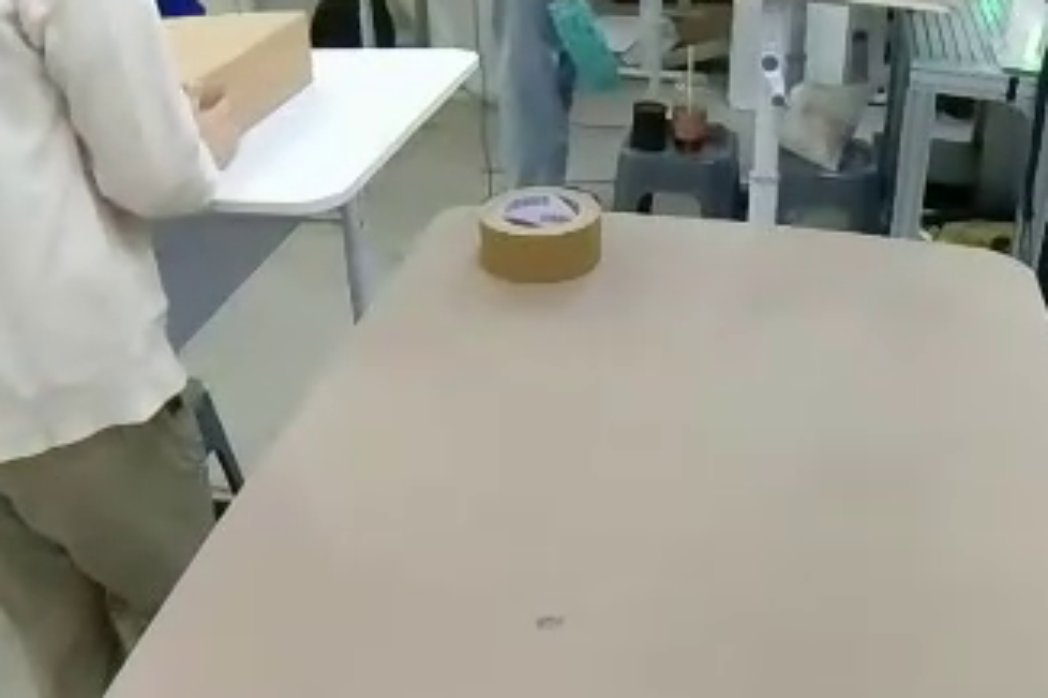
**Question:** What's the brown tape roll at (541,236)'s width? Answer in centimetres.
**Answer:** around 10.6 cm

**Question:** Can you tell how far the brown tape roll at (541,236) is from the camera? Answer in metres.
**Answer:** around 0.986 m

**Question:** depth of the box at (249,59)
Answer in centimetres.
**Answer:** around 135.8 cm

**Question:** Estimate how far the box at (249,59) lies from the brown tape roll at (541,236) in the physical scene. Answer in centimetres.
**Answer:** around 63.4 cm

